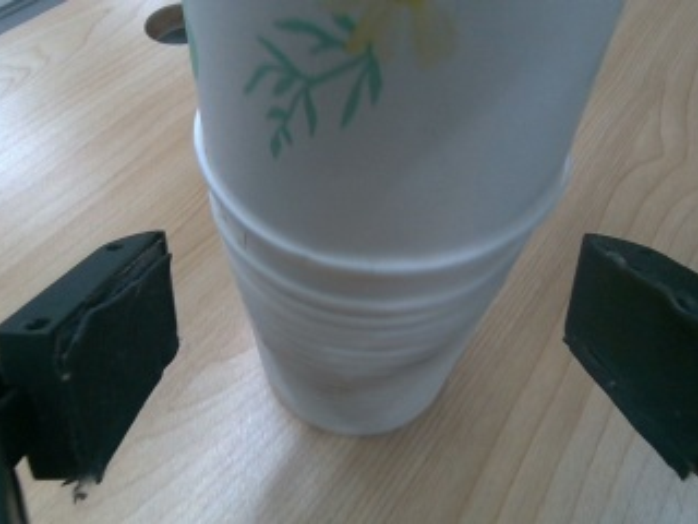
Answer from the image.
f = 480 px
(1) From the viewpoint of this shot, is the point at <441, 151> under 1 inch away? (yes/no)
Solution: No.
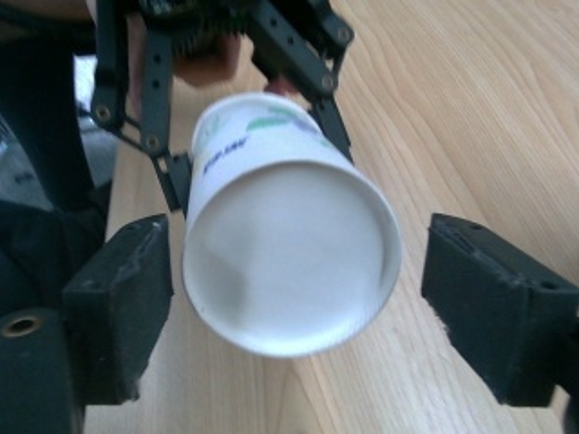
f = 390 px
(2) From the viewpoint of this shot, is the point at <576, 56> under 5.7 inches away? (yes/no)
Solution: No.
